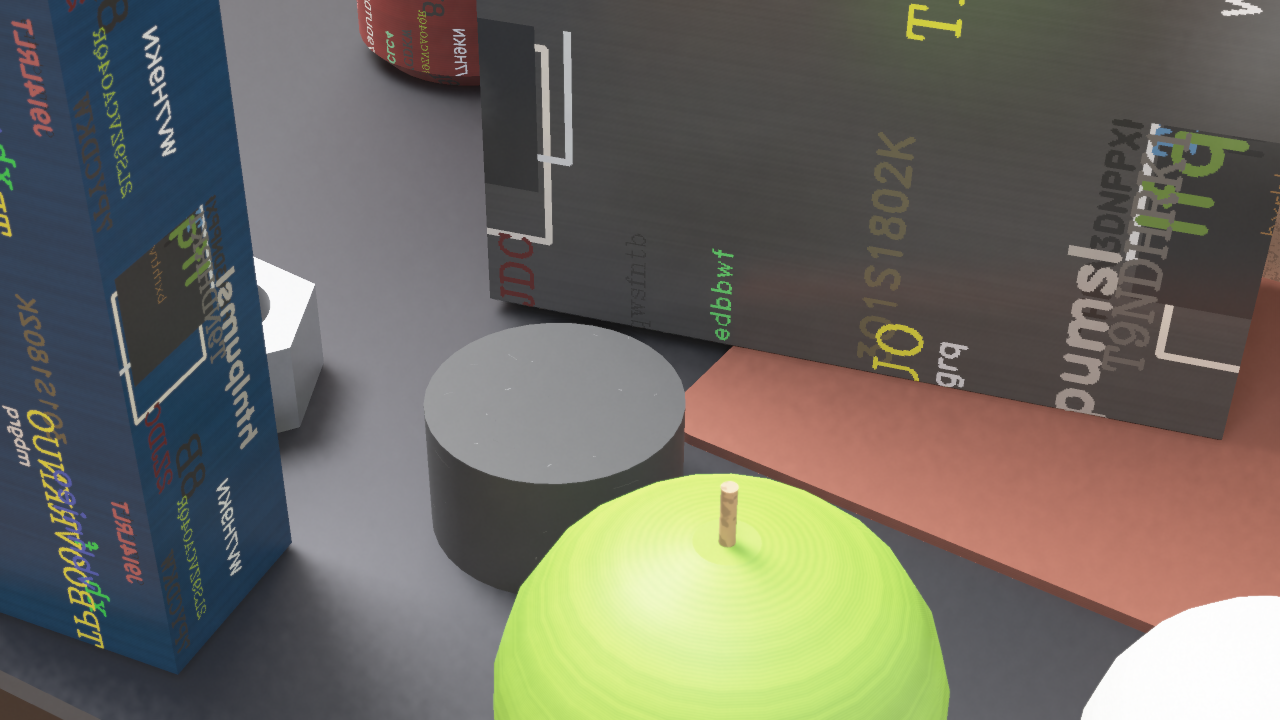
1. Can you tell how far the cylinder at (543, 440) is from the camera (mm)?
344mm
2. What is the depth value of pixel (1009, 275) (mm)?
377mm
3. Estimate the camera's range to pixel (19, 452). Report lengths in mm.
316mm
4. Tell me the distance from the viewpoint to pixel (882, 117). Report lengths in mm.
366mm
